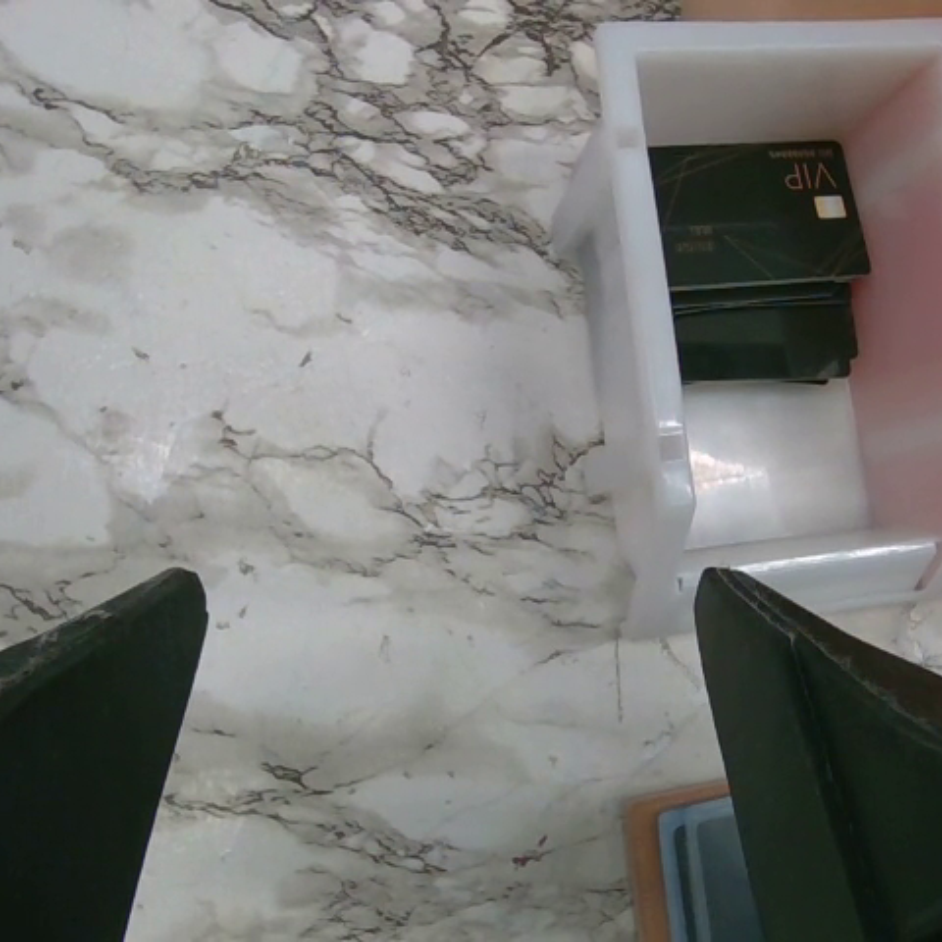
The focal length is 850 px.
Splitting the photo down the middle, which half would be wrong to throw away if the part of the white plastic bin located at column 842, row 485 is needed, left or right?
Answer:
Right.
If you faced the camera, which of your ears, right or left, would be nearer to the white plastic bin located at column 842, row 485?
Answer:
Left.
To slide the dark credit card located at column 760, row 226 toward the centre of the photo, which side of it should you push on, left or right?
Answer:
Right.
If someone crossed the dark credit card located at column 760, row 226 over to the gripper's opposite side, would it move right or left as seen by the camera?
Answer:
Left.
